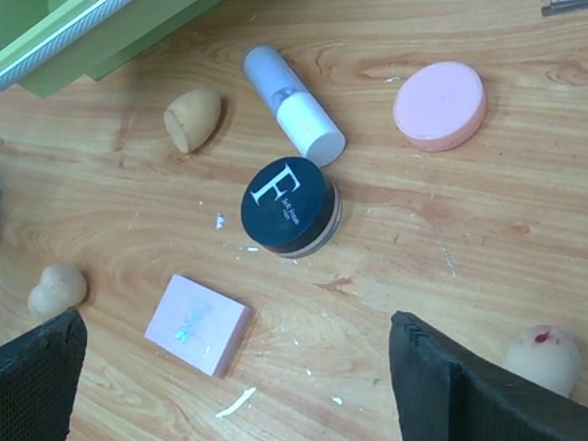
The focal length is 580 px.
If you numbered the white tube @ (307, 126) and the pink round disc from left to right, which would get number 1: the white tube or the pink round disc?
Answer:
The white tube.
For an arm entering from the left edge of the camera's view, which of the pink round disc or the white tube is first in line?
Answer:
The white tube.
